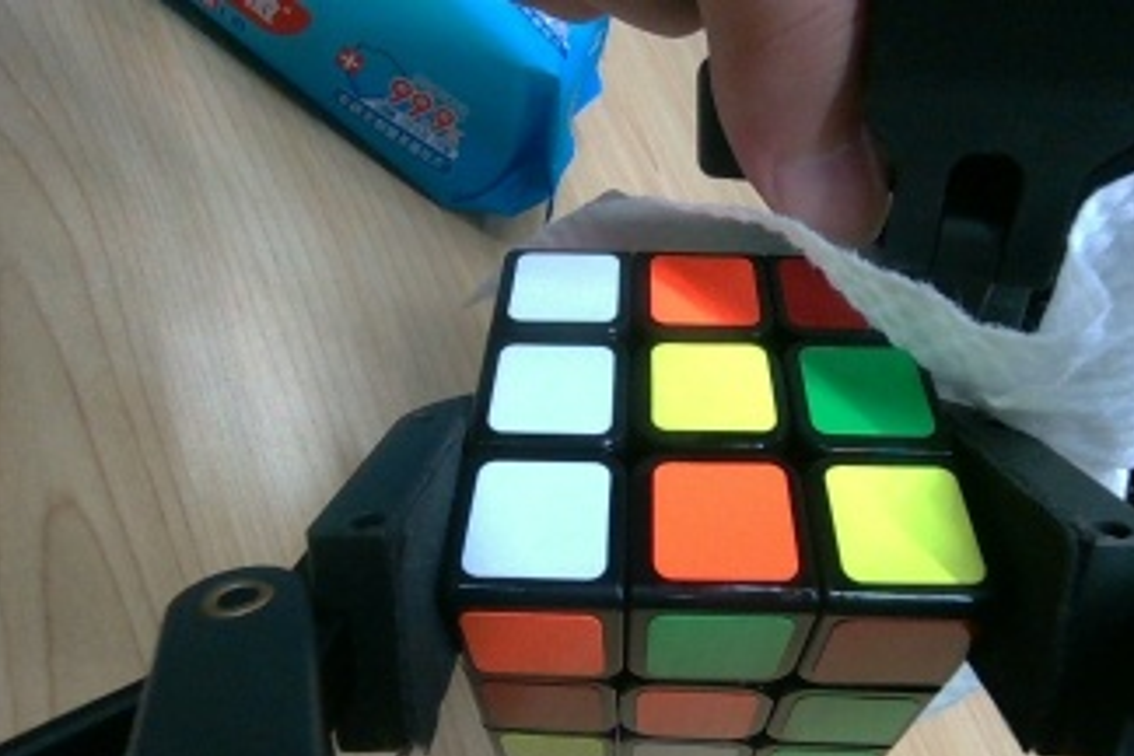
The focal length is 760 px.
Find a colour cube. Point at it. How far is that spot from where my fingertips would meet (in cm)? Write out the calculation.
Where the fingertips would meet: pixel (682, 463), depth ≈ 11.2 cm
Colour cube: pixel (705, 509), depth ≈ 8.5 cm
Forward = object depth - fingertip depth = 8.5 - 11.2 = -2.7 cm
Right of the fingertips ≈ 0.0 cm
Down from the fingertips ≈ 0.3 cm
Total distance = √(forward² + right² + down²) = √((-2.7)² + 0.0² + 0.3²) = 2.7 cm
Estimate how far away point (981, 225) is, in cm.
9.5
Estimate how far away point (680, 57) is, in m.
0.492
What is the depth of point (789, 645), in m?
0.083
